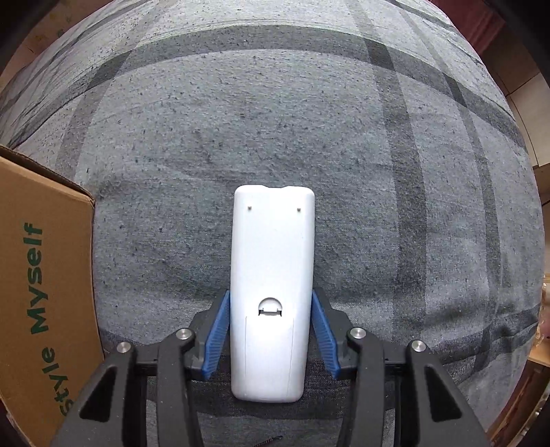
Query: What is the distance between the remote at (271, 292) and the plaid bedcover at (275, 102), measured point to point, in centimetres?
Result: 12.3
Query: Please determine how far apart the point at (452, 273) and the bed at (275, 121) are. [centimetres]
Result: 16.7
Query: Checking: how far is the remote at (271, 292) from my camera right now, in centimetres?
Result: 10.4
